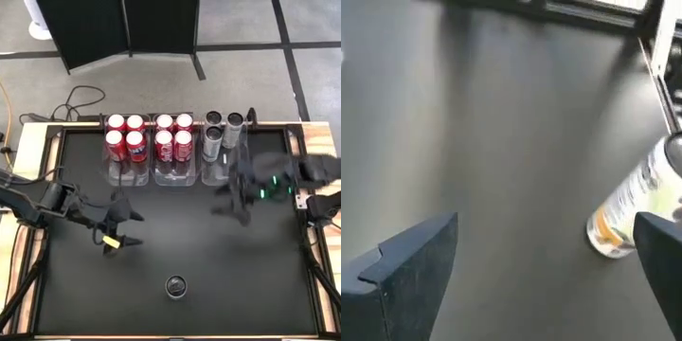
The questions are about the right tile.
The left-right offset of the lone can near (658,193) with respect to the end effector is 9.7 centimetres right.
The fingertips would come level with the lone can near (658,193) after a forward move of 11.9 centimetres.
